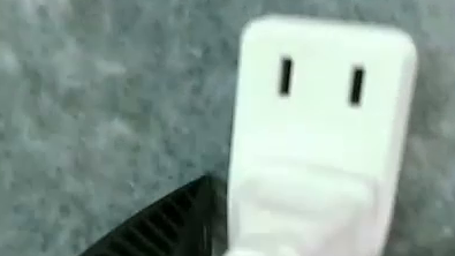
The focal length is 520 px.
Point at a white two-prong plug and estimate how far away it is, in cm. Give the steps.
Location: (323, 97)
Edge pixels: (229, 172), (393, 199)
Size in the image = √((393 − 229)² + (199 − 172)²) = 166 px
True size ≈ 3.2 cm
Depth = focal length × true size ÷ size in the image = 520 × 3.2 ÷ 166 = 10.0 cm
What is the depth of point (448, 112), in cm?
10.5
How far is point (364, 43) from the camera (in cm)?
9.3
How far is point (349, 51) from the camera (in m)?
0.094
